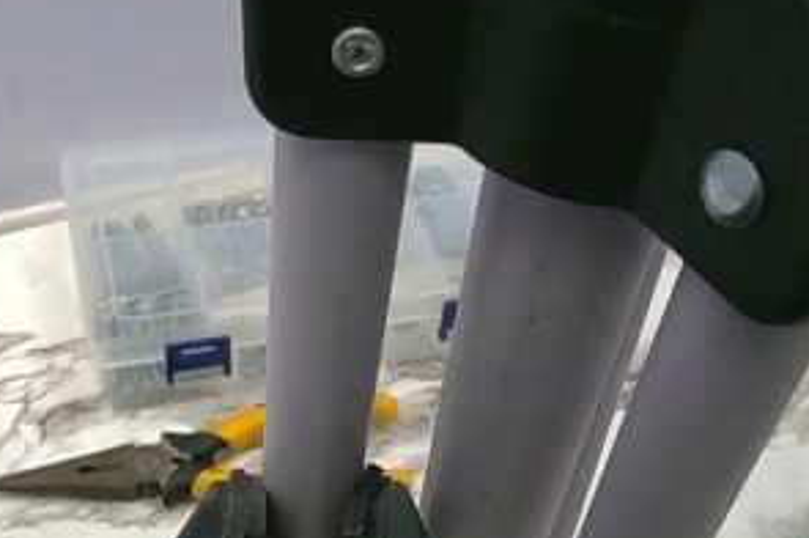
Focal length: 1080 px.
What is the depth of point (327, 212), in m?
0.104
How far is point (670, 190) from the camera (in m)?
0.084
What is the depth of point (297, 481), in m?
0.131
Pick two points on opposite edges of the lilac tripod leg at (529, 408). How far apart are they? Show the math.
Actual span ≈ 1.7 cm
Edge pixels: (446, 384), (588, 426)
Apparent span = √((588 − 446)² + (426 − 384)²) = 148 px
